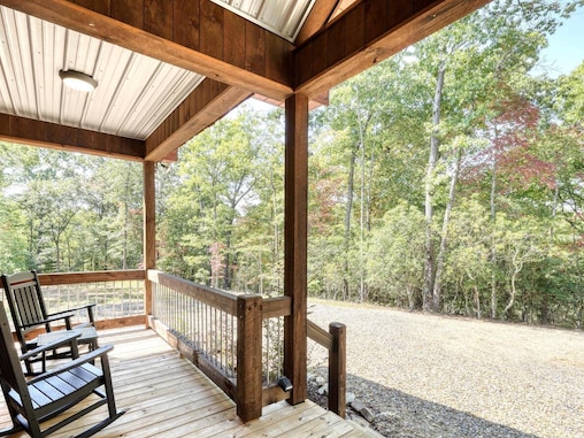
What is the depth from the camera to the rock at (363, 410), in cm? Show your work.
Edge pixels: (351, 401), (373, 421)
Physical span across the view ≈ 34.8 cm
Span in pixels = √((373 − 351)² + (421 − 401)²) = 30 px
Focal length ≈ 290 px
Depth = focal length × physical span ÷ span in pixels = 290 × 34.8 ÷ 30 = 336.4 cm
